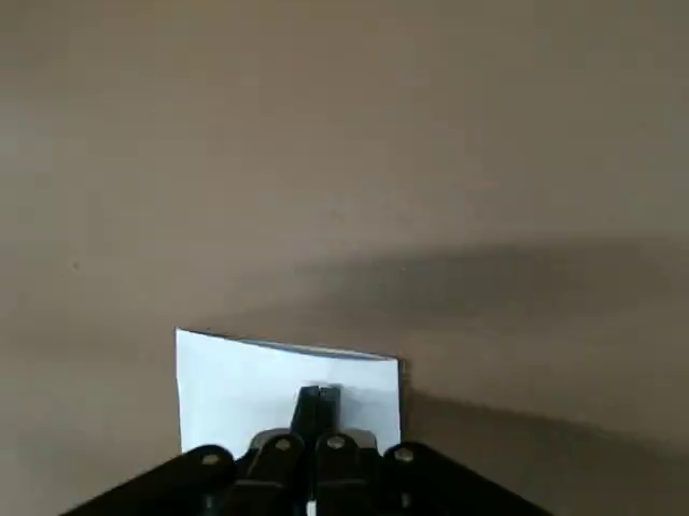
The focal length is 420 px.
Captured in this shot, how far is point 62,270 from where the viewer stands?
12.54 inches

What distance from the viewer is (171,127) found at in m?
0.238

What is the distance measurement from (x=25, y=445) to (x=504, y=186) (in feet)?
1.480

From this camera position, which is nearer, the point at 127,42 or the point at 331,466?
the point at 331,466

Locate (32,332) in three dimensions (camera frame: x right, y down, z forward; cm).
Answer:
(-26.8, 6.2, 35.4)

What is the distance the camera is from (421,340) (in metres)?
0.154

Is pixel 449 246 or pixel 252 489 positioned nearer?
pixel 252 489

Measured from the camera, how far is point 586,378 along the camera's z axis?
124mm

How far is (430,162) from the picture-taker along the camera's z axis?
0.151 metres

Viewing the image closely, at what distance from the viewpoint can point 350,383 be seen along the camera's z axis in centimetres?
16.8

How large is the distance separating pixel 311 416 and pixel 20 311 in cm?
37.0

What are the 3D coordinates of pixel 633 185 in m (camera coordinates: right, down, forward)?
(0.081, -0.021, 0.117)

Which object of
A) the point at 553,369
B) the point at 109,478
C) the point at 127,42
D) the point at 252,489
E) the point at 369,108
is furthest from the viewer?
the point at 109,478

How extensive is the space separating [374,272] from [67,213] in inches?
10.59

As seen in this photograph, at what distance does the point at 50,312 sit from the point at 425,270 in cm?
32.5

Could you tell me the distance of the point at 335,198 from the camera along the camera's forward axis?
0.575 ft

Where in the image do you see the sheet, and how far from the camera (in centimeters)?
(237, 387), 20.6 centimeters

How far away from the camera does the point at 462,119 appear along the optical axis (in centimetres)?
14.4
